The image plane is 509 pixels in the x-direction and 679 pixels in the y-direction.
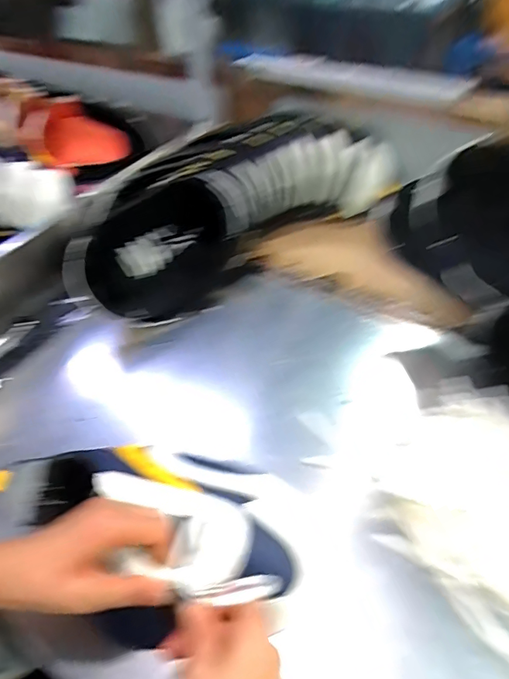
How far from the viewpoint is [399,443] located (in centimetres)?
44.0

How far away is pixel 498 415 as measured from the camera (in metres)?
0.462

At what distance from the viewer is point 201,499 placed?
0.368 metres

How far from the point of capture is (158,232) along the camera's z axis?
62.1cm

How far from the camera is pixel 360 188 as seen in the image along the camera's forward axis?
68.3cm

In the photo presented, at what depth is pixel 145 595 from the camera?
31.8cm

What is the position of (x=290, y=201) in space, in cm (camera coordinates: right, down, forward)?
(5.4, -20.8, 68.1)

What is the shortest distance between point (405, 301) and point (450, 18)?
198.2 cm

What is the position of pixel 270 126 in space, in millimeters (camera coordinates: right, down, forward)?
(24, -317, 672)

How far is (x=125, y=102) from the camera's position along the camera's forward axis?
2.841ft

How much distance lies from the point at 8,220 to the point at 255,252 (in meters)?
0.404

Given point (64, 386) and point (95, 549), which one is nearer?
point (95, 549)

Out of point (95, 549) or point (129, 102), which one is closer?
point (95, 549)

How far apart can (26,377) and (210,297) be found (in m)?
0.266

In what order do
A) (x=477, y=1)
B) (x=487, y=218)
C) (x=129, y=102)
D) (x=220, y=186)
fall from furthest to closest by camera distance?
(x=477, y=1), (x=129, y=102), (x=220, y=186), (x=487, y=218)

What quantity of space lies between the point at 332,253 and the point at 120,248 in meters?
0.309

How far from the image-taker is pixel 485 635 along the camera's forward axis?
1.136 ft

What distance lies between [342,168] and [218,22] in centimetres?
188.2

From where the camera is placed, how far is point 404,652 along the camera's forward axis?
355mm

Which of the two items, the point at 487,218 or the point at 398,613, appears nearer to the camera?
the point at 398,613

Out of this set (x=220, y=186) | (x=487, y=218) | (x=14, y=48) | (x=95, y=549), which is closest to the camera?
(x=95, y=549)

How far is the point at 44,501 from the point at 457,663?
0.350 metres

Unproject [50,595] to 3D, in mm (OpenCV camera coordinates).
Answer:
(-131, 164, 290)
